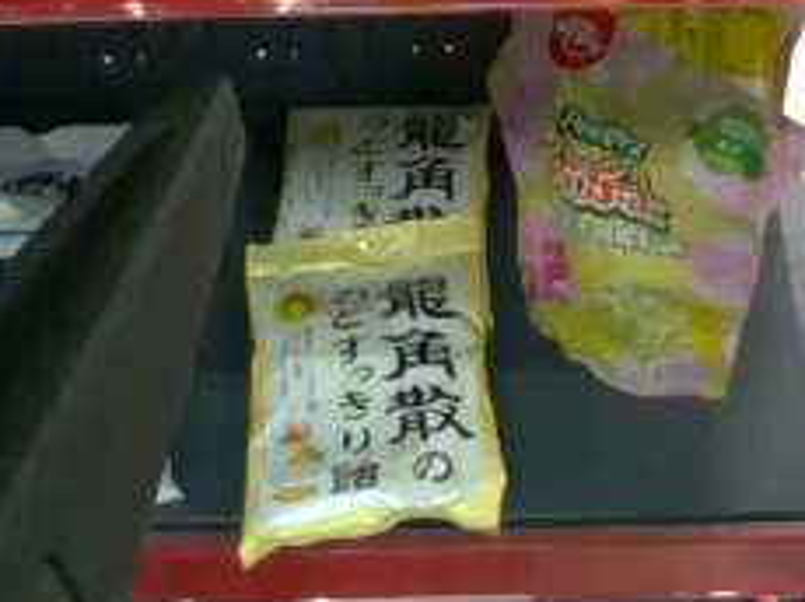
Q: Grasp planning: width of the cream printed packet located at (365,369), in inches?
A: roughly 4.8 in
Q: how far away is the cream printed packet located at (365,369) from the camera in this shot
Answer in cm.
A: roughly 60.7 cm
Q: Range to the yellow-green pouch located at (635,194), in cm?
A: roughly 54.0 cm
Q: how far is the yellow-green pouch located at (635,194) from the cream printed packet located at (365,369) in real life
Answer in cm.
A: roughly 18.1 cm
